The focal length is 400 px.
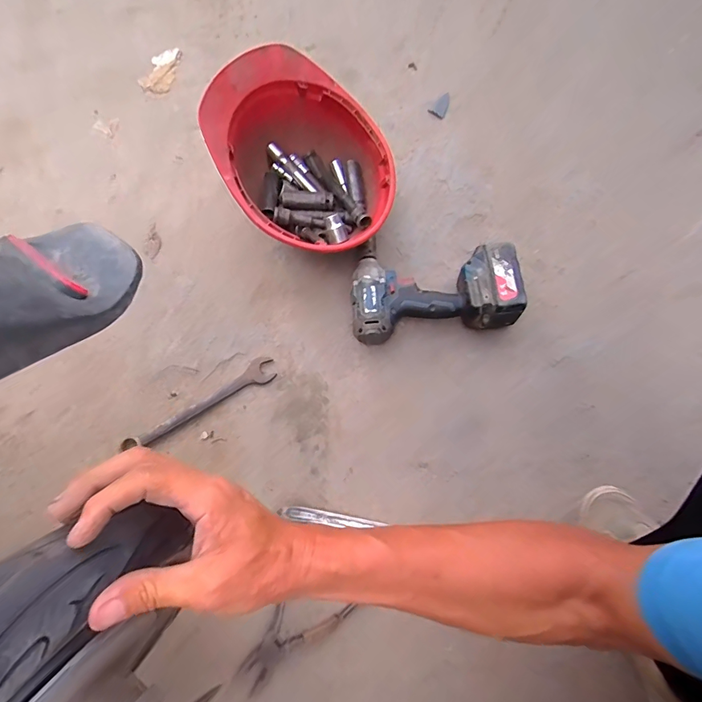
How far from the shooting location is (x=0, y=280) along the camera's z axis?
0.28 meters

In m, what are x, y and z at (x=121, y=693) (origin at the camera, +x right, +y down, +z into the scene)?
(-0.184, 0.275, 0.324)

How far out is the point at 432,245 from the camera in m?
0.67

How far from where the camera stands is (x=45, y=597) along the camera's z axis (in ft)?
0.69

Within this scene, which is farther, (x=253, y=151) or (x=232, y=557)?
(x=253, y=151)

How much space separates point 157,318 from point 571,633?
643mm

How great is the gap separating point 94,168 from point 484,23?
0.80m

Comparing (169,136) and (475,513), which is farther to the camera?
(169,136)

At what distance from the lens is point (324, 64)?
2.644ft

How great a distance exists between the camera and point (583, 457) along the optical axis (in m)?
0.58

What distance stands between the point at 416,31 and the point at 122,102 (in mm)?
587

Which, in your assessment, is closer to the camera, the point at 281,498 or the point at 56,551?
the point at 56,551

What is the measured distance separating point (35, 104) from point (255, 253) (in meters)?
0.55

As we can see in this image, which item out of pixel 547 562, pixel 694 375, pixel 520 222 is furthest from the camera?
pixel 520 222

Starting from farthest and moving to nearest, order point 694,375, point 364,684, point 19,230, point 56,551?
1. point 19,230
2. point 694,375
3. point 364,684
4. point 56,551

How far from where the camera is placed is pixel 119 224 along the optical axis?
0.69 m

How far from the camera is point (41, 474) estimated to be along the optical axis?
1.885ft

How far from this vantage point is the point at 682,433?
582mm

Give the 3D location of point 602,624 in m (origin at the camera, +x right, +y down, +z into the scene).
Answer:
(0.185, 0.201, 0.296)

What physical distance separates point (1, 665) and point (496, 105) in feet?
3.35

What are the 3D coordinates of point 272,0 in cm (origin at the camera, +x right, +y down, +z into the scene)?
(-16.1, -71.3, 82.2)

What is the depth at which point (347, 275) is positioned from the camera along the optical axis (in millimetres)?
648

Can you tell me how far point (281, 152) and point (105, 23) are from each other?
0.57 meters
